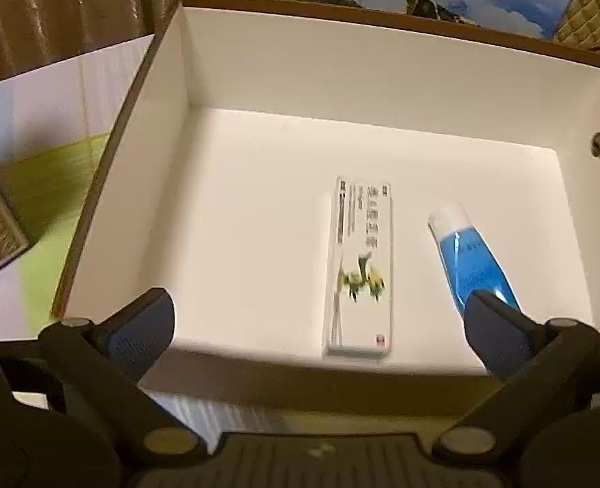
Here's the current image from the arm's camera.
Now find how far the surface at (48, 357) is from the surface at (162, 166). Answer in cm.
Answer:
Around 28.9 centimeters, point to point.
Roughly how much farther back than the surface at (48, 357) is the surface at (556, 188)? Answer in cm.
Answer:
By about 32.5 centimeters.
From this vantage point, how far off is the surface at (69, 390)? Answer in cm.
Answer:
That's 7.7 centimeters.
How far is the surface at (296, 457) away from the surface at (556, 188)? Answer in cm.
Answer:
approx 41.9 centimeters
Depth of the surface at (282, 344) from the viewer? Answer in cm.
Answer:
33.1 centimeters, roughly.
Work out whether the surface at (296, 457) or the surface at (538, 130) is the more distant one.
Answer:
The surface at (538, 130) is more distant.
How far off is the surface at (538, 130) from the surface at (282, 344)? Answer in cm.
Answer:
Around 28.6 centimeters.
